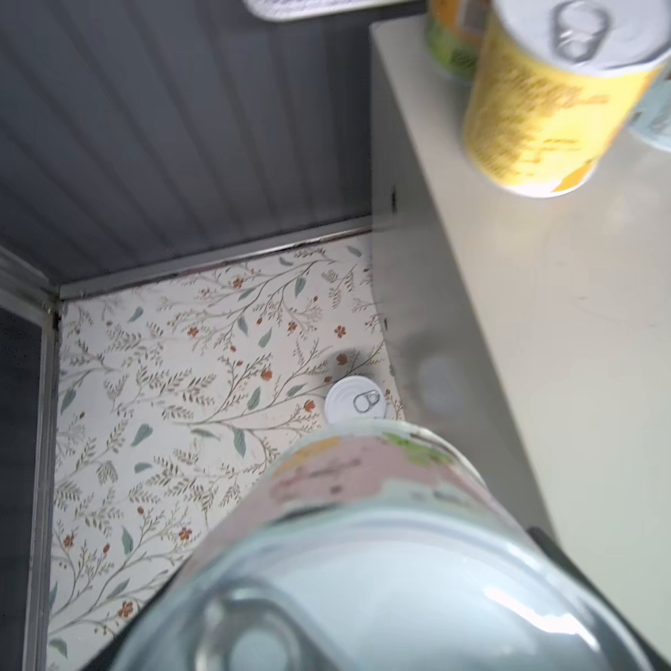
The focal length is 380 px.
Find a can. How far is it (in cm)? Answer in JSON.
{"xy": [572, 61], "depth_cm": 13.9}
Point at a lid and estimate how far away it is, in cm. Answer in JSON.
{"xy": [602, 38], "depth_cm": 14.5}
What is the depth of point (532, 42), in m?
0.142
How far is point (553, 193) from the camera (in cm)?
19.1
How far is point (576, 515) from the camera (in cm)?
14.3
